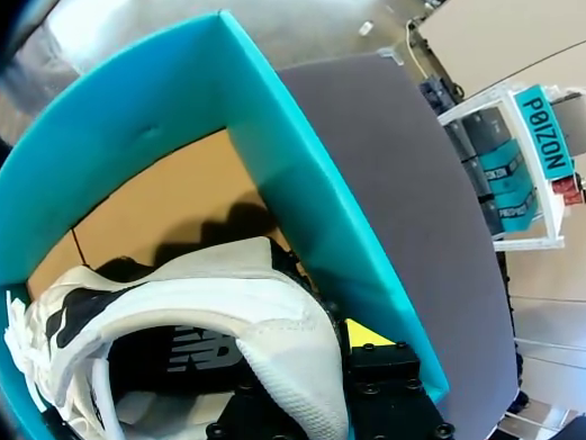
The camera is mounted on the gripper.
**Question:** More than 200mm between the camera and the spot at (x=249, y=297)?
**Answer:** No

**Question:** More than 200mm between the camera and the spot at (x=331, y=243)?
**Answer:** No

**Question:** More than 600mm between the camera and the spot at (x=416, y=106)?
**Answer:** No

